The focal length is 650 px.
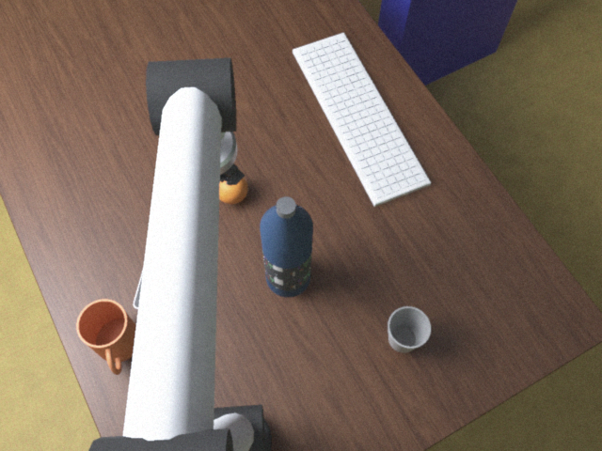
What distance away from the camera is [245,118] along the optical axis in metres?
1.440

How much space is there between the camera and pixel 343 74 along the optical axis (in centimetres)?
147.1

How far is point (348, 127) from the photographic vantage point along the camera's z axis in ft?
4.646

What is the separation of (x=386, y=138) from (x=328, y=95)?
0.165 m

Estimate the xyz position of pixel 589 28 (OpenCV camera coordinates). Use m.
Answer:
(1.084, -0.741, 2.459)

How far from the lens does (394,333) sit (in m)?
1.235

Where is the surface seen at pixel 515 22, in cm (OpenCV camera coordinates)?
(81.2, -76.9, 247.0)

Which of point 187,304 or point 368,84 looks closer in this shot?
point 187,304

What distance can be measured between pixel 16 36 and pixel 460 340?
1.210 metres

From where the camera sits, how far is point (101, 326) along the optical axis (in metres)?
1.231

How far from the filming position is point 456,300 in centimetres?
126.7

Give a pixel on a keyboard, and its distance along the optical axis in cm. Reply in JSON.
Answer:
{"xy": [361, 119], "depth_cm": 142.1}

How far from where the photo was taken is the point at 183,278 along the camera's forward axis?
21.39 inches

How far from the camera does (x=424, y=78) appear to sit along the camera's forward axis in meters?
2.292

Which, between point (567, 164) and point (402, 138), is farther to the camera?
point (567, 164)

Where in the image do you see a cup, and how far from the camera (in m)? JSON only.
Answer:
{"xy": [408, 329], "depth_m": 1.238}

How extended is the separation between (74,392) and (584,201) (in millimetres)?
1701

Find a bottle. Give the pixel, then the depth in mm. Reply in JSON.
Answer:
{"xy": [287, 247], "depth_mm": 1051}

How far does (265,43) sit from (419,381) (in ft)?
2.752

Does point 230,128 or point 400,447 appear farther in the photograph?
point 400,447

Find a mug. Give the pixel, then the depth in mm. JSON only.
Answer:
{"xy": [106, 329], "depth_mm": 1234}
